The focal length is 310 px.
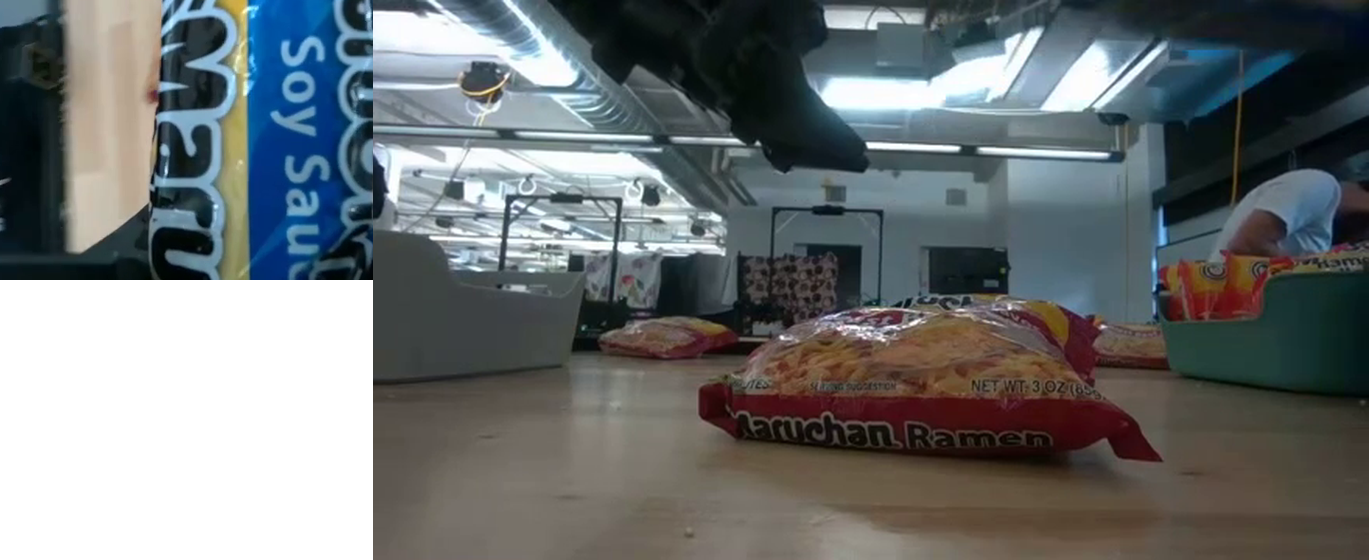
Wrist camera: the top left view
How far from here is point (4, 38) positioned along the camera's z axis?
432 mm

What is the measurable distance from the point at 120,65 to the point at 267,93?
1.108 feet

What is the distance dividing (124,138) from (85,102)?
0.072m

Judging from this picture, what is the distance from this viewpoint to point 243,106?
6.1cm

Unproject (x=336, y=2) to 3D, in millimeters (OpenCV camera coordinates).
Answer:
(30, -28, 60)

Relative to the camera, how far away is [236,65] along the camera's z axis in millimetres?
62

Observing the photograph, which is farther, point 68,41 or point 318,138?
point 68,41

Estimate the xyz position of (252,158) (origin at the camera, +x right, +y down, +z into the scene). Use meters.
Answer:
(0.013, 0.004, 0.060)

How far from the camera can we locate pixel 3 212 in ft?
1.278

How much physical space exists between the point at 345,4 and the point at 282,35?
14 mm

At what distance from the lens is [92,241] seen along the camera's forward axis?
346 millimetres

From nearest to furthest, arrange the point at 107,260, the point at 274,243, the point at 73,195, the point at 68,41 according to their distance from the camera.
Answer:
1. the point at 107,260
2. the point at 274,243
3. the point at 73,195
4. the point at 68,41

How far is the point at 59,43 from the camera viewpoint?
0.407 meters

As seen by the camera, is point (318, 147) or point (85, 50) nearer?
point (318, 147)

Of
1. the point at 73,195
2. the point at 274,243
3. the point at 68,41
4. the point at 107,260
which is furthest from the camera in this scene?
the point at 68,41

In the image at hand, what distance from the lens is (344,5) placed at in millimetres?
60

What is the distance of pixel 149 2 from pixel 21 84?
0.197 metres

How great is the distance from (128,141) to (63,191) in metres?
0.099

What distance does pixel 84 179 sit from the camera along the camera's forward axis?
36.2 cm

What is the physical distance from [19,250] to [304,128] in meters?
0.404

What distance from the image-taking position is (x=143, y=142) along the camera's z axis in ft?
1.143

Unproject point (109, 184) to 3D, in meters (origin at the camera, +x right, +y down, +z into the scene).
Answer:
(-0.086, 0.050, 0.352)

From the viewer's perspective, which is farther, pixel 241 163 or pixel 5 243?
pixel 5 243
